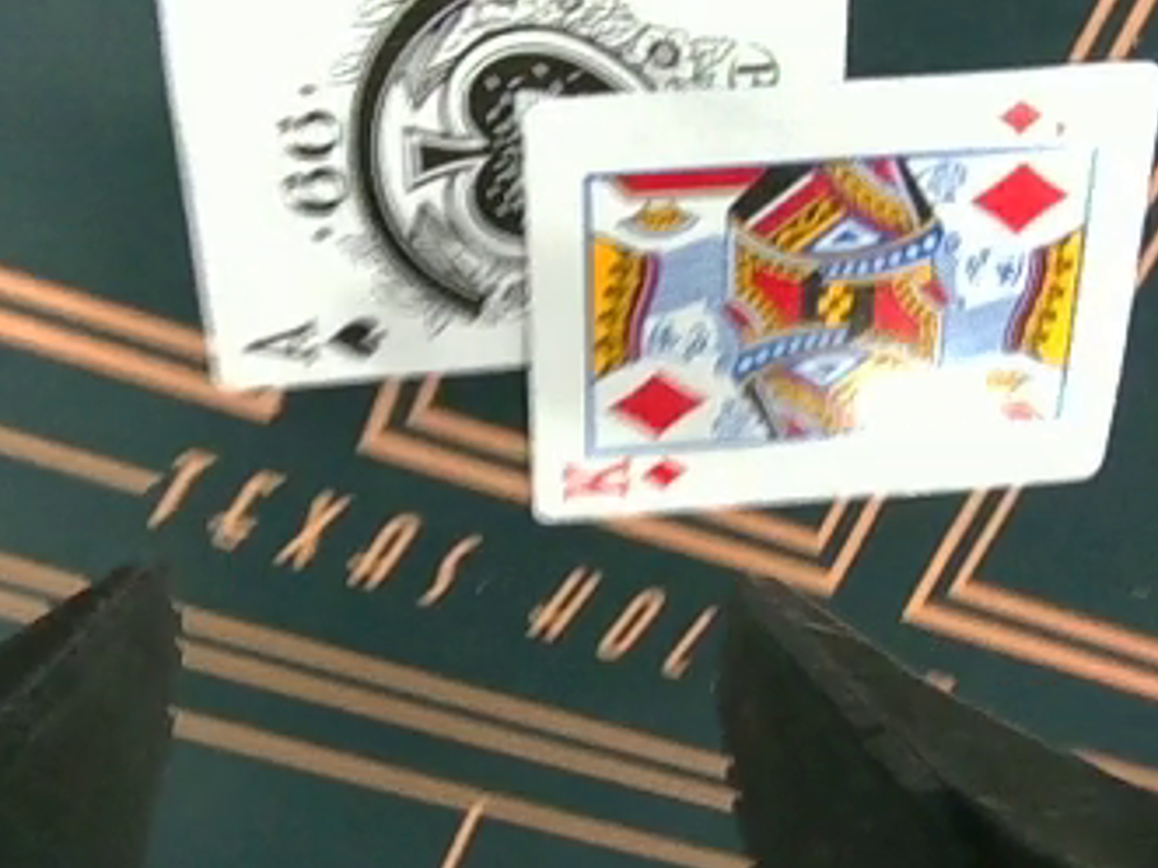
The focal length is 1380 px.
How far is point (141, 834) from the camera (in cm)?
13.4
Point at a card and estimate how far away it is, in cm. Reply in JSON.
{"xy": [851, 288], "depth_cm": 19.6}
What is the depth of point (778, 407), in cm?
20.3
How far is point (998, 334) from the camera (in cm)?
20.1
